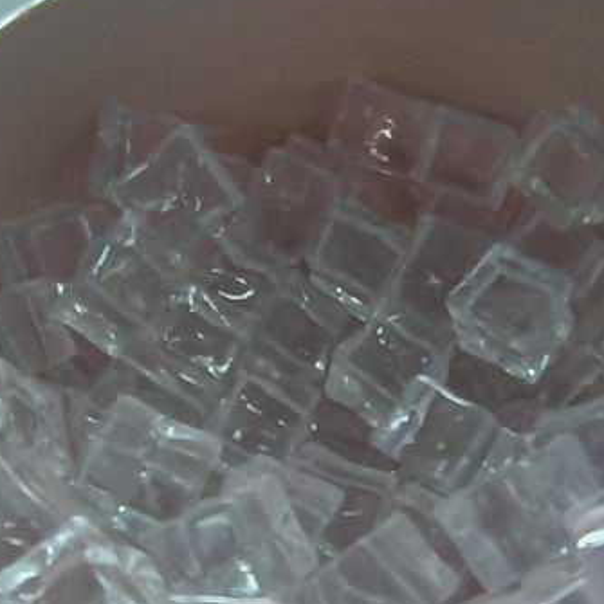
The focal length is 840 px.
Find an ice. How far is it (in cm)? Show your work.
Location: (509, 309)
Endpoints: (460, 284), (566, 339)
Span in the image = √((566 - 460)² + (339 - 284)²) = 119 px
Physical span ≈ 2.7 cm
Distance = focal length × physical span / span in the image = 840 × 2.7 / 119 = 19.1 cm
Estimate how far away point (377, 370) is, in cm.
19.8
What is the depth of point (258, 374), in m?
0.197
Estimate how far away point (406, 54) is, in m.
0.221
